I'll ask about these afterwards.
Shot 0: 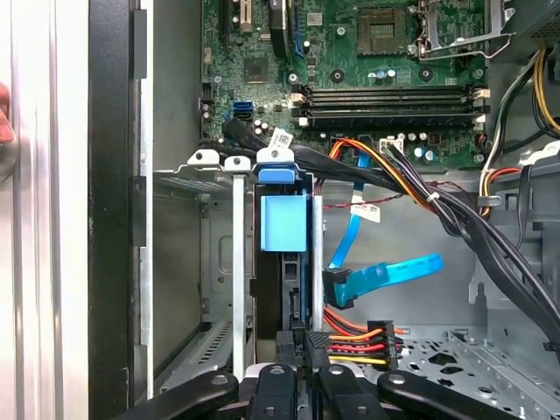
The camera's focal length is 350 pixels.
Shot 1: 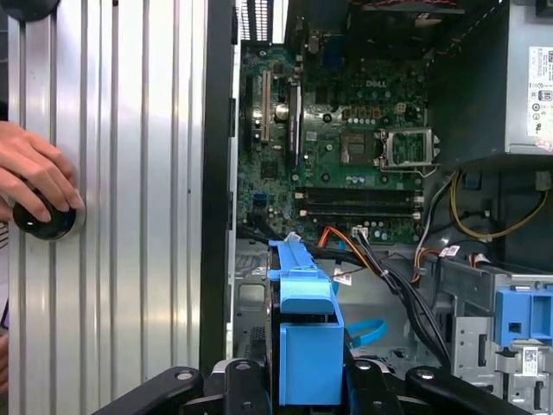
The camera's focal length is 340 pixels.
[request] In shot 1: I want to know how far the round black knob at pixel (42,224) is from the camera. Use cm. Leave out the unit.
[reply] 39.8
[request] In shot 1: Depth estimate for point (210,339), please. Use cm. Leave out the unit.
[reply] 27.6
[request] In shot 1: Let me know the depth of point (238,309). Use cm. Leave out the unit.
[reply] 44.8
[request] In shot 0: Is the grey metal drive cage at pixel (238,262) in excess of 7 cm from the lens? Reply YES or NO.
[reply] YES
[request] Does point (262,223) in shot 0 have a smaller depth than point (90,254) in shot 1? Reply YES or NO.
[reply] YES
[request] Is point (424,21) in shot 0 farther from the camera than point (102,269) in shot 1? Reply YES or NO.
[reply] NO
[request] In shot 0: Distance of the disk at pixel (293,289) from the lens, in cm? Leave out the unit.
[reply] 16.7
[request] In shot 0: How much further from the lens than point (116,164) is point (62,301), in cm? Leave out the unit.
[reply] 18.7
